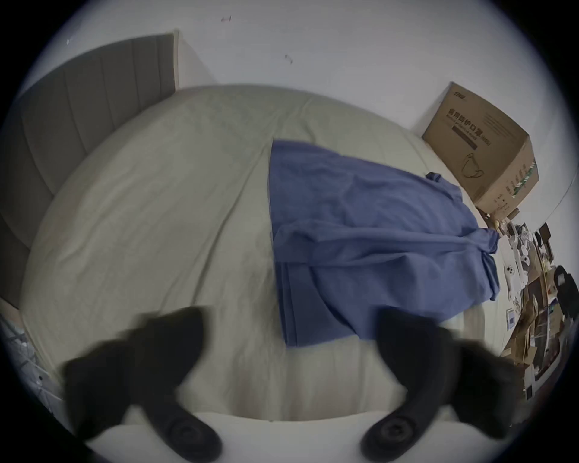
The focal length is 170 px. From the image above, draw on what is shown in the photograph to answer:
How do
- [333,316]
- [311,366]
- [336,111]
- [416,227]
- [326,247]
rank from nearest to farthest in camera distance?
[311,366] → [333,316] → [326,247] → [416,227] → [336,111]

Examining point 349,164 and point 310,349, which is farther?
point 349,164

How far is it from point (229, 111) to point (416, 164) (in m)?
0.589

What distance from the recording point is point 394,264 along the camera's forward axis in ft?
0.625

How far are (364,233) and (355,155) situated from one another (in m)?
0.222

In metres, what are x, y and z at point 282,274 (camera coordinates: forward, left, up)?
(0.163, 0.007, -0.041)

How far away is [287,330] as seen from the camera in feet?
0.438

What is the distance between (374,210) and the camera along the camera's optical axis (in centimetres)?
24.0

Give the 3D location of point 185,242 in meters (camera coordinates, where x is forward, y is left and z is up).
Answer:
(0.162, 0.112, -0.011)

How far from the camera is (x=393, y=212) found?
0.250 meters

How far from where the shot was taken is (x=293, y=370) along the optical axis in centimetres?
11.7

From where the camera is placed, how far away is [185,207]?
7.31 inches

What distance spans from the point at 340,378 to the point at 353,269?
11.6 centimetres

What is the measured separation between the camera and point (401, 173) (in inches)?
12.95

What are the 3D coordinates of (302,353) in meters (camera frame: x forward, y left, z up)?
(0.127, -0.011, -0.107)

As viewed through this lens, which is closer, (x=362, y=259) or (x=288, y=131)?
(x=362, y=259)

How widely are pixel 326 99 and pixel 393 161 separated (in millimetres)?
507

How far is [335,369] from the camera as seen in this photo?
0.398 feet

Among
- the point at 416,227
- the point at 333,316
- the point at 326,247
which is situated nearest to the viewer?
the point at 333,316

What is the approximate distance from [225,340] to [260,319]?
3.7cm

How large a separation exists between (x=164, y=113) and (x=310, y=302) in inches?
24.96

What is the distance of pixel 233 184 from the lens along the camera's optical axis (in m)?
0.220
